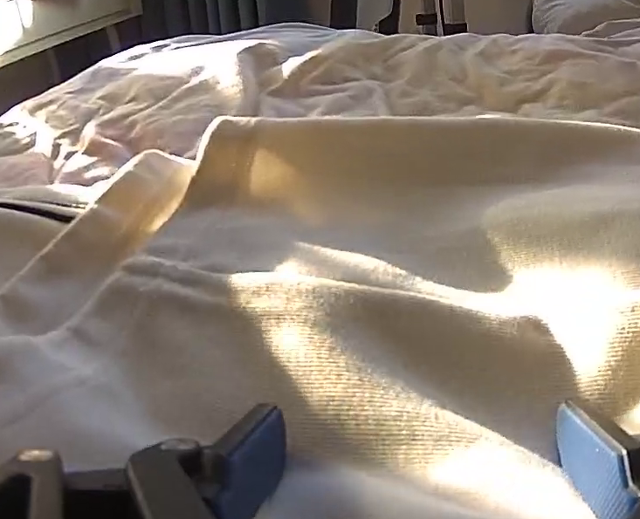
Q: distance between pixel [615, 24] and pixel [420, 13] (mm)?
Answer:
It comes to 576 mm.
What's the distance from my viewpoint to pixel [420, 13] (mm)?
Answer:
1444 mm or so.
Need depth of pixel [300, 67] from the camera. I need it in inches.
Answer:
It's about 20 in away.
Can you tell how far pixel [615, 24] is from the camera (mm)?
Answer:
That's 964 mm.
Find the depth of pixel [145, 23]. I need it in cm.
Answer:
181 cm.
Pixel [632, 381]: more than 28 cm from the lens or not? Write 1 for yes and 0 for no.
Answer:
0
